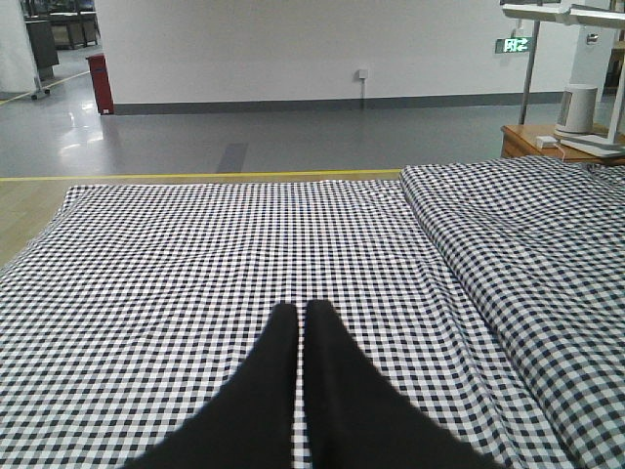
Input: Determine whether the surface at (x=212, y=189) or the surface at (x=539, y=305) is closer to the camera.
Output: surface at (x=539, y=305)
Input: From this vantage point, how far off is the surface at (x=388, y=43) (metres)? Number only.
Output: 4.19
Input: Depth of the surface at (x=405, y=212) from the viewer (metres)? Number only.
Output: 1.27
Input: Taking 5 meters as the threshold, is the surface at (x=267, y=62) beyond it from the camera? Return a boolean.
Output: False
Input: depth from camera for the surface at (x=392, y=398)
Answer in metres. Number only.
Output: 0.08
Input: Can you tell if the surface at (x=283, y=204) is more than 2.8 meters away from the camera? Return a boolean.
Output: False
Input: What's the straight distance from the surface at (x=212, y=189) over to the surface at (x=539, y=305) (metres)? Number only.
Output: 0.99
